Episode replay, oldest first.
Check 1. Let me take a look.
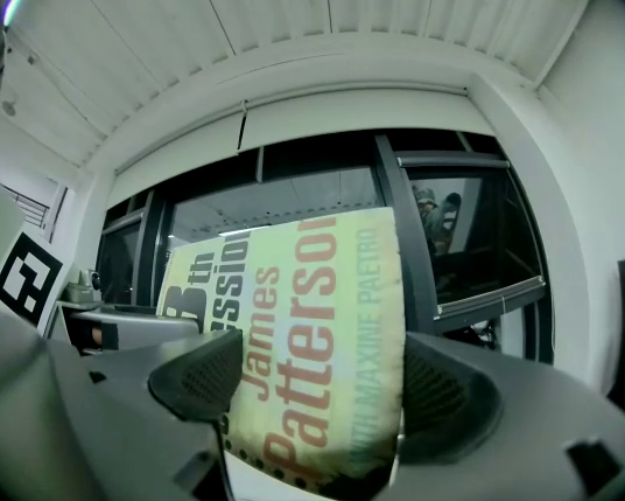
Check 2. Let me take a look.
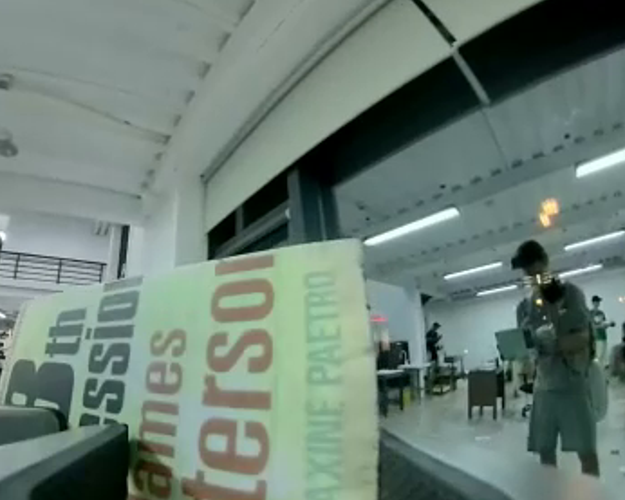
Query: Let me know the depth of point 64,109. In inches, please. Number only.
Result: 52.3
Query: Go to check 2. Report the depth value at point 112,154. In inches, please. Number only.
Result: 74.3
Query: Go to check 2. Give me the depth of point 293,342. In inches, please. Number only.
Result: 3.9
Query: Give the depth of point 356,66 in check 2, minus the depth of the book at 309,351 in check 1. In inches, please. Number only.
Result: 38.7
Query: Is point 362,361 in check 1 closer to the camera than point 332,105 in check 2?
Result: yes
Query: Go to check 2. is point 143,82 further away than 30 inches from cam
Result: yes
